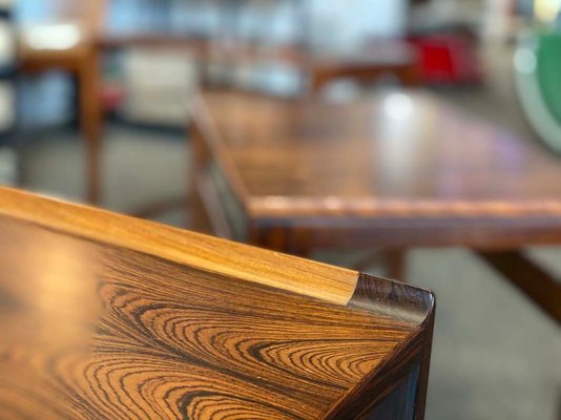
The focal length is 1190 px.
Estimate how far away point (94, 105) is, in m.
4.75
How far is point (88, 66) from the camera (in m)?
4.72
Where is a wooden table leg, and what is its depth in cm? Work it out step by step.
Pixel: (90, 122)
Edges: (90, 48), (95, 202)
Size in pixels = sqrt((95 - 90)**2 + (202 - 48)**2) = 154 px
True size ~ 61.5 cm
Distance = focal length * true size / size in pixels = 1190 * 61.5 / 154 = 475.2 cm
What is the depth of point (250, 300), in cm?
251.2
